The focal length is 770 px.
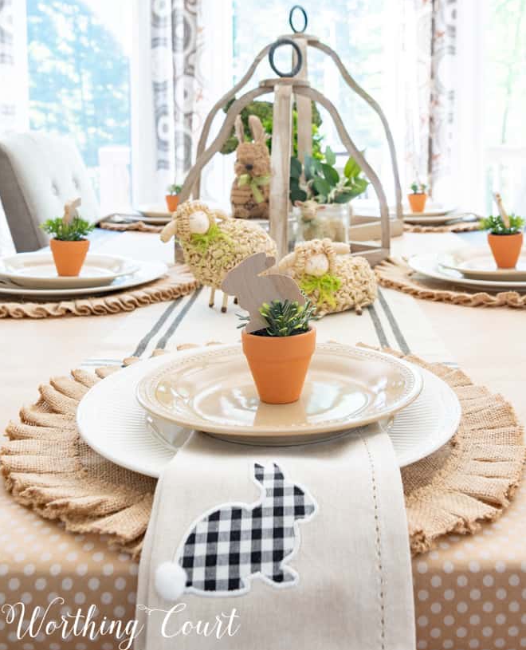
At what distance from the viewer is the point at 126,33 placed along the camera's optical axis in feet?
13.4

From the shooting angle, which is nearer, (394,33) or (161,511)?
(161,511)

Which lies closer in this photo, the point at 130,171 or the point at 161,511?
the point at 161,511

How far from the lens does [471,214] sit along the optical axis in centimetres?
229

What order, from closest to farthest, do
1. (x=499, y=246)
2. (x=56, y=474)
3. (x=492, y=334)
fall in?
(x=56, y=474)
(x=492, y=334)
(x=499, y=246)

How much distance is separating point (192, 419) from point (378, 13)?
400cm

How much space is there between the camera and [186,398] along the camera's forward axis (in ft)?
2.04

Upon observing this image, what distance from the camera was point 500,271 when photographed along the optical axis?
1267 mm

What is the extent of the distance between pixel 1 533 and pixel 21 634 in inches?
2.5

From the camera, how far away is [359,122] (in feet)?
13.9

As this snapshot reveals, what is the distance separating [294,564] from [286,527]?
0.08ft

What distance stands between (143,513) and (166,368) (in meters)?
0.19

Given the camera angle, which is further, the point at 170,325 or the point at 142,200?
the point at 142,200

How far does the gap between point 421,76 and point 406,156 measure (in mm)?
409

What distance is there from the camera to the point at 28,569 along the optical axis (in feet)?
1.56

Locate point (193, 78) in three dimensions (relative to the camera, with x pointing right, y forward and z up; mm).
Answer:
(-357, 3942, 1262)

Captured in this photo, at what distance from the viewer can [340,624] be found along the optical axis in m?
0.43

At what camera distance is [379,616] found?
43 centimetres

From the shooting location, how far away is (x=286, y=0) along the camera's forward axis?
13.6 feet

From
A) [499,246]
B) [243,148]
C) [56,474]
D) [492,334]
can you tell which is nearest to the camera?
[56,474]

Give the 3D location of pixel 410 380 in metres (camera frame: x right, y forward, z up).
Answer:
(0.12, 0.61, -0.04)

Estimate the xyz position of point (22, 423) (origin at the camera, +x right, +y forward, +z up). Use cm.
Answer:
(-20, 65, -8)

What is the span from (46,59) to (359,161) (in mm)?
3206
